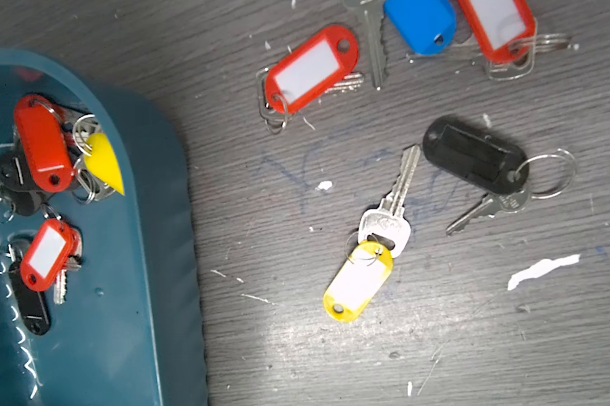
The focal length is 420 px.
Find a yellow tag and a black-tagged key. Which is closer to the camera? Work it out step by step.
Yellow tag: pixel (368, 268), depth ~ 21.4 cm
Black-tagged key: pixel (462, 150), depth ~ 18.9 cm
Compare the depths: 18.9 < 21.4
Closer: black-tagged key
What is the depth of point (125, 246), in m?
0.250
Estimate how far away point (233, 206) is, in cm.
23.0
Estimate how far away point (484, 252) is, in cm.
20.4
